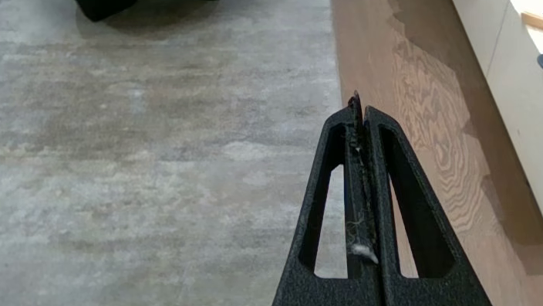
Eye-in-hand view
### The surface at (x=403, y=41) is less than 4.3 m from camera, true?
Yes

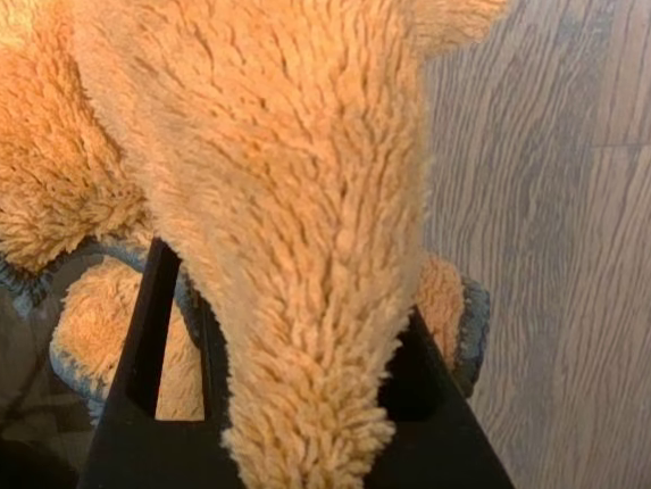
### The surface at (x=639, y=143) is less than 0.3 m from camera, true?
No

